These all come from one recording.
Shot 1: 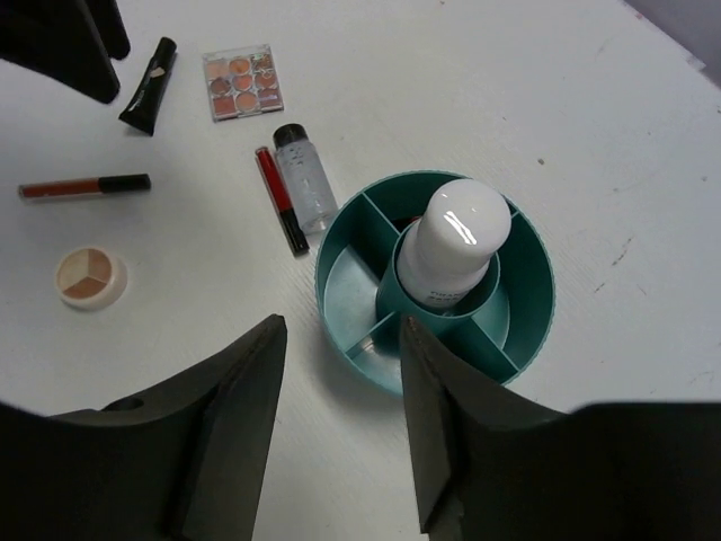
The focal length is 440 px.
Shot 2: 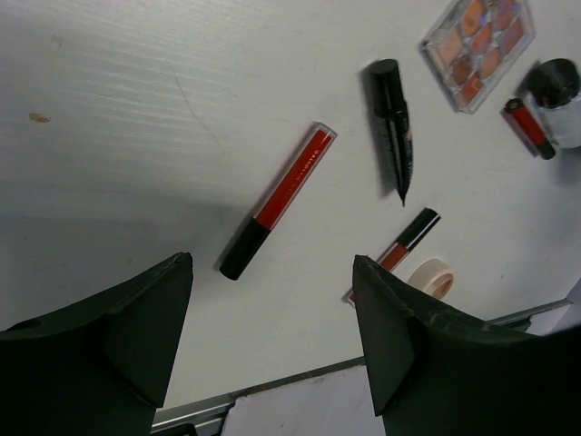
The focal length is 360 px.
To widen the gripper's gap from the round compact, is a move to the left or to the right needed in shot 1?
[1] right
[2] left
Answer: [1]
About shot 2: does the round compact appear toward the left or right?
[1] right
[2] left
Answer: [1]
